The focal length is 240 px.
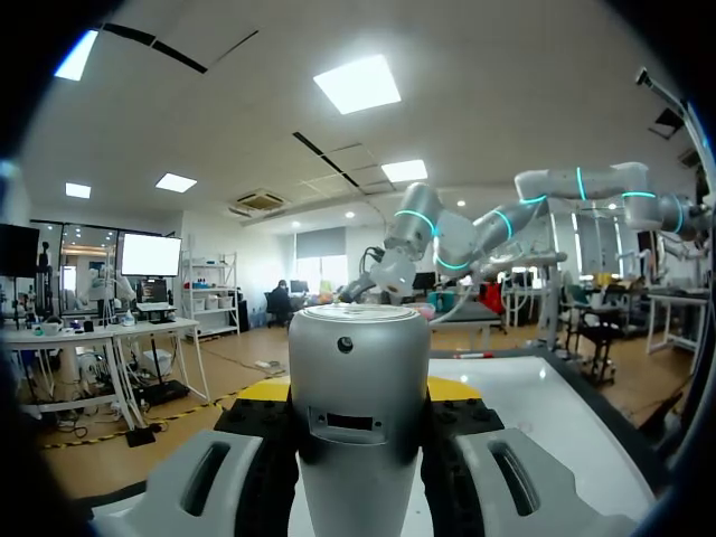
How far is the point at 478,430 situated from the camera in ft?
0.190

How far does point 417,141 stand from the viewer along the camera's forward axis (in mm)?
2452

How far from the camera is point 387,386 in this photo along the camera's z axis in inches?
2.83

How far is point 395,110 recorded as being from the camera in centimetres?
188.4

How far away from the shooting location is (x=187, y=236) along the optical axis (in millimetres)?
3727

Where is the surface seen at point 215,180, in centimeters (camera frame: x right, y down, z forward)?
(-224.2, -145.5, 286.5)

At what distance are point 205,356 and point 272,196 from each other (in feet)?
9.523

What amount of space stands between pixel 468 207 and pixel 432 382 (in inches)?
196.68

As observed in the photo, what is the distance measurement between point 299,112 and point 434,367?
2.336 metres

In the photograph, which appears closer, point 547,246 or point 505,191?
point 547,246

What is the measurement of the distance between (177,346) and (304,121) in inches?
99.81

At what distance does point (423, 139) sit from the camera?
2383 millimetres

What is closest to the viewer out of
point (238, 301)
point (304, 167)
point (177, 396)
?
point (177, 396)

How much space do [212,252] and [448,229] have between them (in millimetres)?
5021

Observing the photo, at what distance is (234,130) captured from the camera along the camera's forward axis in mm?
1873

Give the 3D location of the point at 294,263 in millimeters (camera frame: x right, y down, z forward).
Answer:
(-1701, -327, 5710)

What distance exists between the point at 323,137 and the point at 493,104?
186.2 cm

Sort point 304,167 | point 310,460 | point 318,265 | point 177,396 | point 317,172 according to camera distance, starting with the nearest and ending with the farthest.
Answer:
point 310,460
point 177,396
point 304,167
point 317,172
point 318,265

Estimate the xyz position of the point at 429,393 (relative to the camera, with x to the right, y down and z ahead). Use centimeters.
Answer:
(2.7, 4.8, 8.7)

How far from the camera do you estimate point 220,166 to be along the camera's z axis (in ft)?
8.227

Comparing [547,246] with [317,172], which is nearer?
[547,246]

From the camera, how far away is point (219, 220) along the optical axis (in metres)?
4.402

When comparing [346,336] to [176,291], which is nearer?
[346,336]
